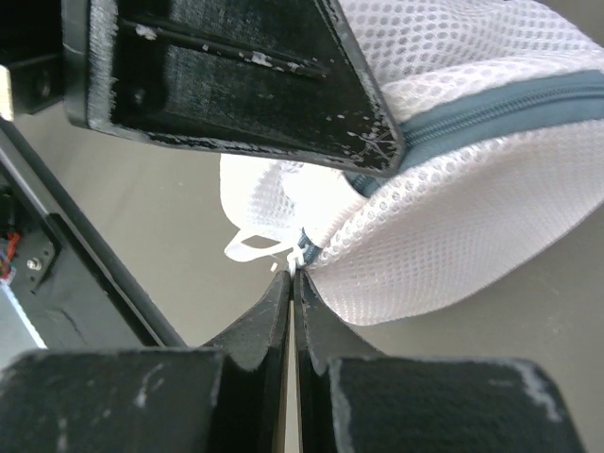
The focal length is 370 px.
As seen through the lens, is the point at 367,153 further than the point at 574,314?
No

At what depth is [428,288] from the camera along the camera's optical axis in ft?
0.553

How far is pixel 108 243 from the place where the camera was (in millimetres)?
379

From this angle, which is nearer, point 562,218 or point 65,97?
point 65,97

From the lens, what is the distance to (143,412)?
3.0 cm

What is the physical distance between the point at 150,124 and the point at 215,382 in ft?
0.237

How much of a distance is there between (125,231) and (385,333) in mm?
268

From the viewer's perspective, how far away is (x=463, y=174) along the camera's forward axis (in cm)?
10.9

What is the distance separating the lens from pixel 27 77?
65mm

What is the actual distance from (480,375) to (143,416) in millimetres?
29

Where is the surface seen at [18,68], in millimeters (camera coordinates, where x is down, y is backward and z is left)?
(-27, -62, 48)

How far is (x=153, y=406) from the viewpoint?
3.0 cm

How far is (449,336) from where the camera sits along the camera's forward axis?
241 millimetres

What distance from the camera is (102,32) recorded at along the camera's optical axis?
0.240ft

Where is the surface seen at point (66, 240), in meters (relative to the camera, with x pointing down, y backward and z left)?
(0.012, -0.404, 0.260)

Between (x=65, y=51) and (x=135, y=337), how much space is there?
13.51 inches

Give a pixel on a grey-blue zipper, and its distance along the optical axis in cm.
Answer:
(491, 109), 10.4 cm

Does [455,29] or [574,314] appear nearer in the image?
[455,29]
